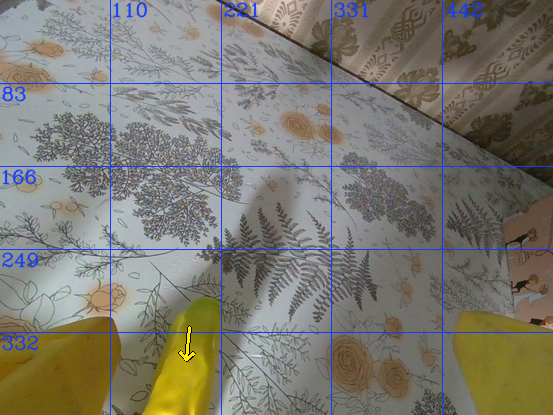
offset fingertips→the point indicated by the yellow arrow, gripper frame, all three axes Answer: Left: 4.5 cm, then down: 5.9 cm, then forward: 3.9 cm.
